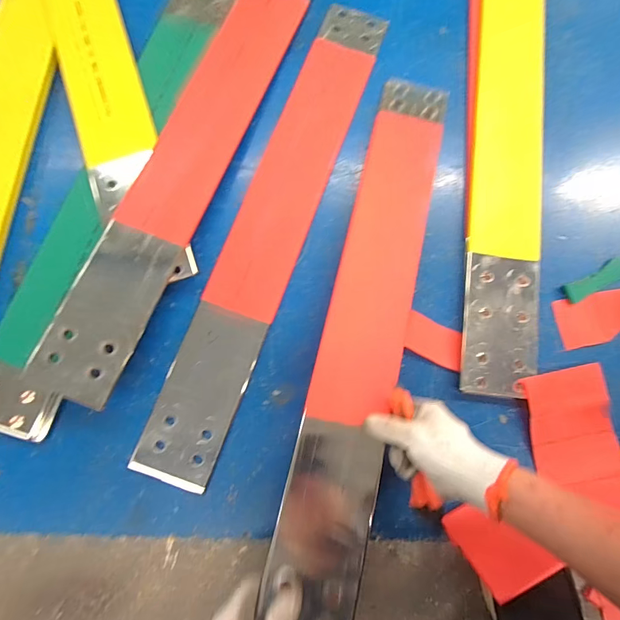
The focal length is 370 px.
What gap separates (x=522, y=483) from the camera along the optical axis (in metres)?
0.31

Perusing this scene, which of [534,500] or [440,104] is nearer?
[534,500]

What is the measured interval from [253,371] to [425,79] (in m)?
0.51

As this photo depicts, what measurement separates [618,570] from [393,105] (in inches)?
23.44

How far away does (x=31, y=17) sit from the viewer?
1.924 ft

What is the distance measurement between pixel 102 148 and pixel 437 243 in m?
0.48

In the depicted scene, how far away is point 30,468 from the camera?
437 mm

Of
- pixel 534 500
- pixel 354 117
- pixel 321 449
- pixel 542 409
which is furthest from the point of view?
pixel 354 117

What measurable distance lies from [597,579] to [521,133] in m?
0.55

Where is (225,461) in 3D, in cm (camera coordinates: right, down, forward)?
(-10.3, 18.7, 44.2)

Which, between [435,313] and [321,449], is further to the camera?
[435,313]

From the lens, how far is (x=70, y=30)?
0.58 m

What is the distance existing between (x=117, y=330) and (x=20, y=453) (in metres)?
0.19

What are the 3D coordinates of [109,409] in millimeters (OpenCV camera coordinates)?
(-246, 124, 452)

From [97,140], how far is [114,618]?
0.59 meters

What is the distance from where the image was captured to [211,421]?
447 millimetres

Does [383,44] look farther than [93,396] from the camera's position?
Yes

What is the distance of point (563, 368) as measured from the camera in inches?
18.94

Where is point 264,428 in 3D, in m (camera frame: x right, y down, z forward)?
(-0.057, 0.149, 0.455)

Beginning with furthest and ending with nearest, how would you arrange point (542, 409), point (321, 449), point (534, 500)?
point (542, 409) → point (321, 449) → point (534, 500)

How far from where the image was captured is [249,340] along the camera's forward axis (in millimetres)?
478

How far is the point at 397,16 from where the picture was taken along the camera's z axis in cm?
62.7

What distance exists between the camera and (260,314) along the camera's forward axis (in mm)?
486
